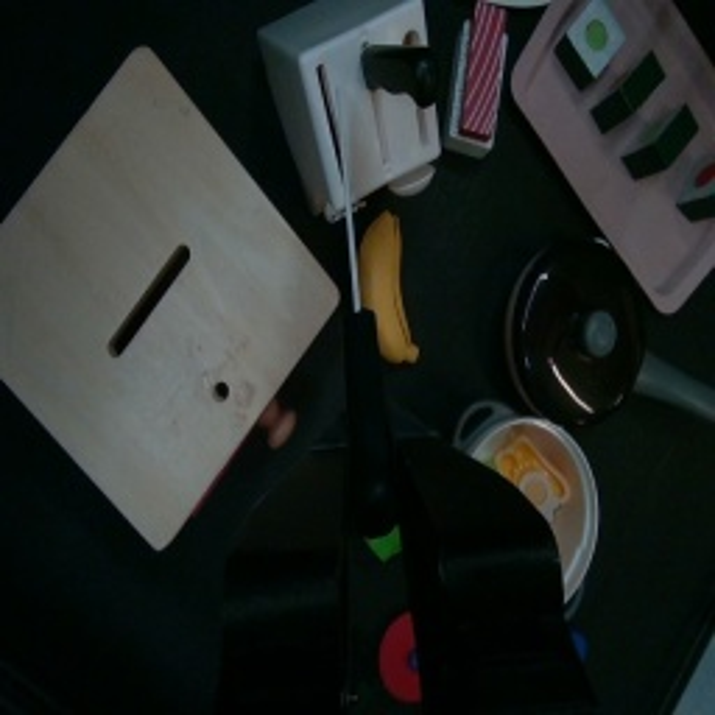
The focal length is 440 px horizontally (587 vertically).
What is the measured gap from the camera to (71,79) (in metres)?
0.326

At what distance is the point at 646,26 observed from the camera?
382 mm

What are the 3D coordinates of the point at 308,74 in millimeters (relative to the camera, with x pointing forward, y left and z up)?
(225, 26, 111)

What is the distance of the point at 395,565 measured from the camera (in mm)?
370

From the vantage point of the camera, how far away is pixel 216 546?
1.162 feet

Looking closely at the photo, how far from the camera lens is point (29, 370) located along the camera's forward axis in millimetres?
228

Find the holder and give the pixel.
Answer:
(342, 113)

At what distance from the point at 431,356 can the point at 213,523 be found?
206 millimetres

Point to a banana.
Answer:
(392, 294)

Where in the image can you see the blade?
(353, 252)

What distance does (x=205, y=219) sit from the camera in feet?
0.775

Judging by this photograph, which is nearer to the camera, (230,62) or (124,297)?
(124,297)

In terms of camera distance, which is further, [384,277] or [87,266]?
[384,277]

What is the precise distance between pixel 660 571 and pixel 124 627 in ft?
1.547

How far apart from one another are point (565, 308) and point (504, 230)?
0.073 meters

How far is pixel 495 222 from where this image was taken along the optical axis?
0.372m

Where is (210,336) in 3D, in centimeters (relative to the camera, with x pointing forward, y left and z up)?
(23.9, 8.0, 1.0)

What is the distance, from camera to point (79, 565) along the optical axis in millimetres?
342

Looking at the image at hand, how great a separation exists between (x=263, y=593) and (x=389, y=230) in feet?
0.951
